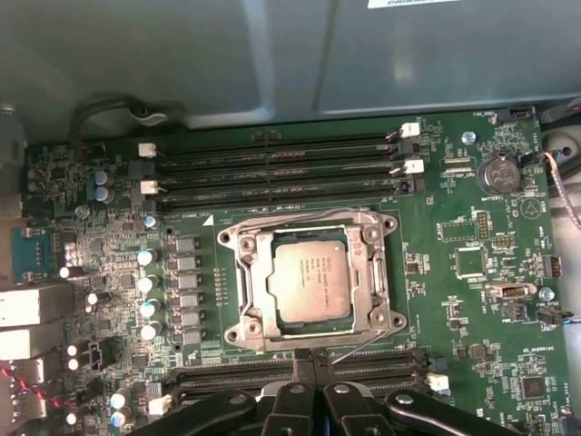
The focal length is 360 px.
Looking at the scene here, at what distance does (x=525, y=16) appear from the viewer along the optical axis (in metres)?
0.124

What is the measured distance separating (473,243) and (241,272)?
0.134 m

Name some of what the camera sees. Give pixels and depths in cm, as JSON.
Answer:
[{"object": "shiny silver cpu cover", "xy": [251, 291], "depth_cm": 19.9}]

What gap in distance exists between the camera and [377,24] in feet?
0.398

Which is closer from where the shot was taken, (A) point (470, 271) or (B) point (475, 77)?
(B) point (475, 77)

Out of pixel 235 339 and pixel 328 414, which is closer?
pixel 328 414

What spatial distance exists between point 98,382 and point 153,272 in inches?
2.74

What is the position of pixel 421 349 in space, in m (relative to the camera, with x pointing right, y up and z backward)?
(0.073, -0.071, -0.200)

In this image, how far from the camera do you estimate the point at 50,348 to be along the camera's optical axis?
0.641 feet

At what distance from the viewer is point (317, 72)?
15.3cm

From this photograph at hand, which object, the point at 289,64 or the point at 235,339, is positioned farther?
the point at 235,339

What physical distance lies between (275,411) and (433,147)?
17.3 centimetres

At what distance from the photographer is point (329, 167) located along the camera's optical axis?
207 mm

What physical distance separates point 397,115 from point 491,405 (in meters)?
0.175

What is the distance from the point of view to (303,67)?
0.148 meters

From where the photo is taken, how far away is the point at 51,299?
0.185m

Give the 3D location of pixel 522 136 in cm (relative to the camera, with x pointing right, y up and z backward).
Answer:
(13.7, 5.1, -21.1)

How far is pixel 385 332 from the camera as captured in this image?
0.202 meters
